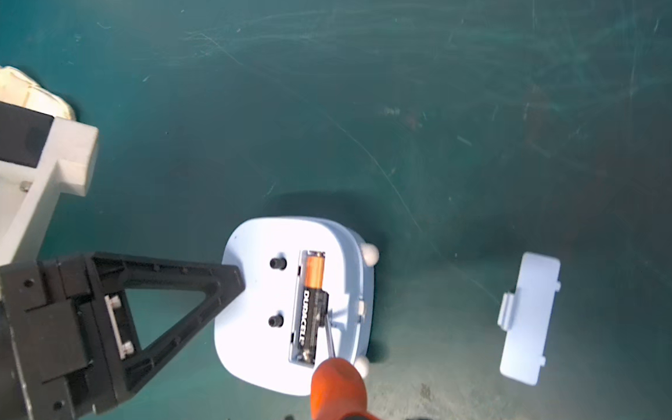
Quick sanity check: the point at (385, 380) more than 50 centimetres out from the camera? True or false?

false

